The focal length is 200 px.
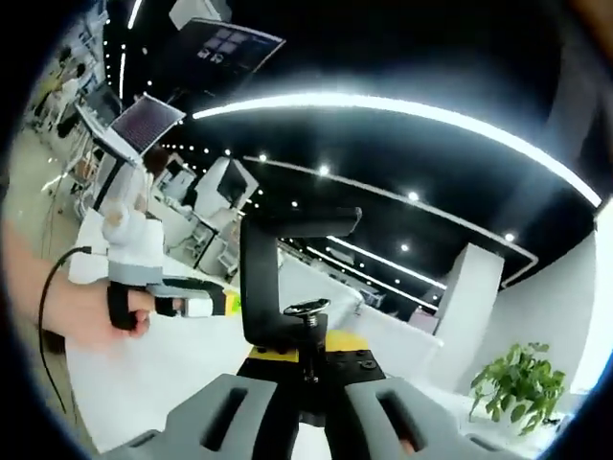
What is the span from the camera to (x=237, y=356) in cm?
30.7

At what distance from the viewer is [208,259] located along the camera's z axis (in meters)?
3.004

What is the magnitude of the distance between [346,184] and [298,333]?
11.846ft

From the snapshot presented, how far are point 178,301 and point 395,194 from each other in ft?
9.795

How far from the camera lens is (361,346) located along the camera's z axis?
0.081 m

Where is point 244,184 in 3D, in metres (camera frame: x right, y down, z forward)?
(-0.797, -0.518, 2.129)

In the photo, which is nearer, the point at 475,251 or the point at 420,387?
the point at 420,387

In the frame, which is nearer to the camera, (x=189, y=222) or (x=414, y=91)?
(x=414, y=91)

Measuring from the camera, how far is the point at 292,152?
3561 mm

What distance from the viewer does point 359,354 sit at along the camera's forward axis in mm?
75

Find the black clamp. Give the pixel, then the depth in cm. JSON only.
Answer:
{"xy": [273, 279], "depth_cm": 9.9}

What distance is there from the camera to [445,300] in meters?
2.414

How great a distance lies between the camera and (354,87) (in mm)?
1842

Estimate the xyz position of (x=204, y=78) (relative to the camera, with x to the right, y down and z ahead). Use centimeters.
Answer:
(-42.1, -57.7, 51.2)

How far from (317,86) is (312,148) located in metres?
1.177

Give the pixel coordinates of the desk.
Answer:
(163,374)

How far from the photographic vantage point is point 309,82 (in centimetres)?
207.1

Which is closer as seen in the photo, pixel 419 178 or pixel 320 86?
pixel 320 86

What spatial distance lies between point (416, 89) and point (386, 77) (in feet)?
1.071
